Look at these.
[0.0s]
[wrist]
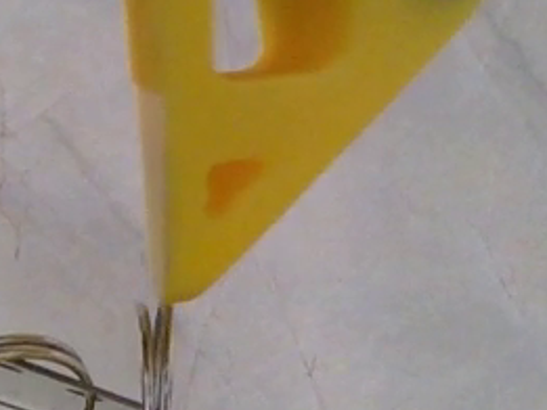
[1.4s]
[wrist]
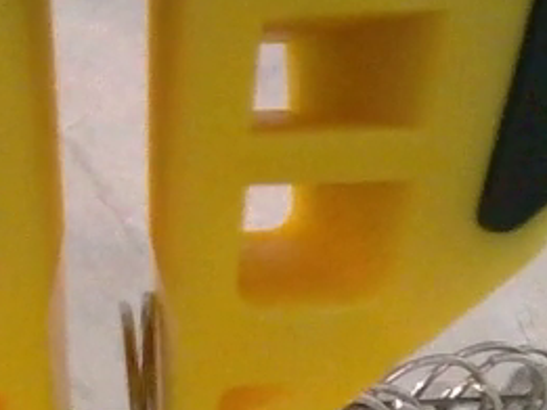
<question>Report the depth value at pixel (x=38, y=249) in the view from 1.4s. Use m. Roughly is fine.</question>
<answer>0.05 m</answer>
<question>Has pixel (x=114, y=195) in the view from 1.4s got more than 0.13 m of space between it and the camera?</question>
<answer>yep</answer>
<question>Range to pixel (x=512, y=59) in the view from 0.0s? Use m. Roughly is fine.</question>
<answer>0.36 m</answer>
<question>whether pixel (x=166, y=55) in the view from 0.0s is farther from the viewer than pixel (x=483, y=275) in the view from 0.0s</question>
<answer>nope</answer>
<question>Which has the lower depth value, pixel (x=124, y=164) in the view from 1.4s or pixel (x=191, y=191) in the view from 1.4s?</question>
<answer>pixel (x=191, y=191) in the view from 1.4s</answer>
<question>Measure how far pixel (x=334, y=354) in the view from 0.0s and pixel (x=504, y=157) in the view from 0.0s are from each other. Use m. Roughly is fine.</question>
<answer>0.11 m</answer>
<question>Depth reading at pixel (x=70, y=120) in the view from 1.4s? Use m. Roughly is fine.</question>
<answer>0.32 m</answer>
